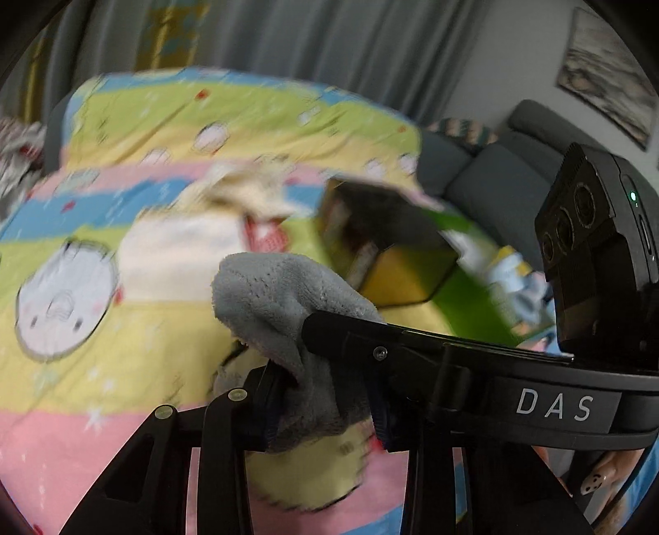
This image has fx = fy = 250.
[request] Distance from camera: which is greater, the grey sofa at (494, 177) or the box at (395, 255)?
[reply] The grey sofa.
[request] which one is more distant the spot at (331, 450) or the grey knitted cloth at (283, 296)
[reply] The spot at (331, 450).
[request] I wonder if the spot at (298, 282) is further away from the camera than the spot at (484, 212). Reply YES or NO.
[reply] NO.
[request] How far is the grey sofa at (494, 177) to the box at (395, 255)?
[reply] Roughly 32.1 inches.
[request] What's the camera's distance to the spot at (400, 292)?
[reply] Roughly 11.0 inches.
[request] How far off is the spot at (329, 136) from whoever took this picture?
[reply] Roughly 22.3 inches.
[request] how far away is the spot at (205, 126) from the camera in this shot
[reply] Roughly 17.0 inches.
